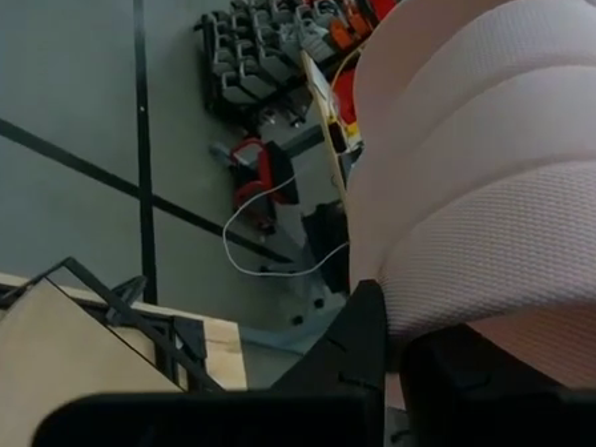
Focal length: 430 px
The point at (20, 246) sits 1.45 m from the camera.
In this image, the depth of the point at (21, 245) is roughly 1.46 m.
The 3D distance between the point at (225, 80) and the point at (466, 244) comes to 3.11 m.
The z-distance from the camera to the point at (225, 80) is 2.99 m.
